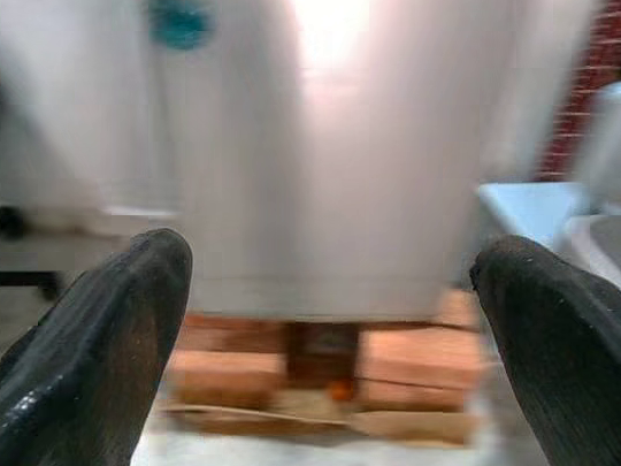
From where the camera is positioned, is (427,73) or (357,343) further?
(357,343)

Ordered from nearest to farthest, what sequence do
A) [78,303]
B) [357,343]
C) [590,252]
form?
1. [78,303]
2. [590,252]
3. [357,343]

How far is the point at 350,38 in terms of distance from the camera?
51.8 centimetres

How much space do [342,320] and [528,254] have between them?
0.724 metres

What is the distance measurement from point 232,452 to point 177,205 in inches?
17.93

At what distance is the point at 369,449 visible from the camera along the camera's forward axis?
2.737 ft

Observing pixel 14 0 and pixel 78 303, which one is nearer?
pixel 78 303

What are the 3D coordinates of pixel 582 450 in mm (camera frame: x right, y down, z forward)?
(42, 34, 74)

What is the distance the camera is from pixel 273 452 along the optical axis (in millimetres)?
815

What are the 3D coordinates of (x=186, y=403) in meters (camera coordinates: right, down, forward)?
(-0.225, 0.310, 0.843)

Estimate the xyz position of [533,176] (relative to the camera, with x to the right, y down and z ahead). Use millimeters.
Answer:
(518, -132, 1097)

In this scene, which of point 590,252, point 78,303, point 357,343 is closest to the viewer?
point 78,303

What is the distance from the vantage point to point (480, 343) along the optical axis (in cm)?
80.2

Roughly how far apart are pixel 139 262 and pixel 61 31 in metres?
1.068

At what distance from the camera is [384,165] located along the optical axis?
0.620m

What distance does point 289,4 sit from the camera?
1.615 ft

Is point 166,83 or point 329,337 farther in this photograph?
point 329,337

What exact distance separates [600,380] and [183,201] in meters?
0.622

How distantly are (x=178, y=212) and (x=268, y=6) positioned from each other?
304mm

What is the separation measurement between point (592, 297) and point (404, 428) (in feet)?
2.751

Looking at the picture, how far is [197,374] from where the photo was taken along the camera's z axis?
2.680ft

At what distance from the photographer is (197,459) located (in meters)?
0.799

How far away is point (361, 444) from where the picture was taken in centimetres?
83.8
